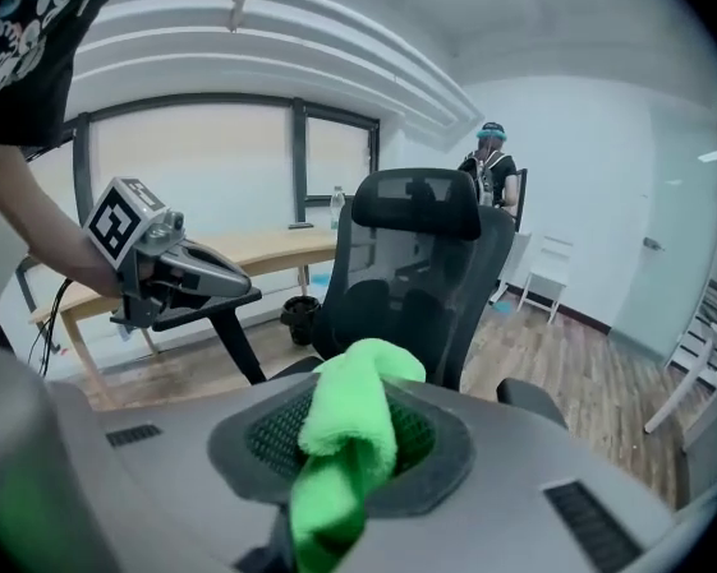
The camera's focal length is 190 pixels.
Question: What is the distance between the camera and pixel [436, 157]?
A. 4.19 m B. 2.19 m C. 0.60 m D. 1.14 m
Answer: B

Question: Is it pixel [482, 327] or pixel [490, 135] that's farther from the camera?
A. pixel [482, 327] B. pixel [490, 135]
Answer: A

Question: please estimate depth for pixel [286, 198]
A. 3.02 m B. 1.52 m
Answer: B

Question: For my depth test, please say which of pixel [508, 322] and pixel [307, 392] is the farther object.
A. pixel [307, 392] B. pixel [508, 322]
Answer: B

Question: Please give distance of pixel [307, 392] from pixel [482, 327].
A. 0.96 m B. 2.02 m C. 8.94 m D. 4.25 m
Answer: B

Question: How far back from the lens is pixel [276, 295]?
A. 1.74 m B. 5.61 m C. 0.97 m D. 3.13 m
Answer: A

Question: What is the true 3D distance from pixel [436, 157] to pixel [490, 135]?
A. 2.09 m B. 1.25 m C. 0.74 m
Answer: B

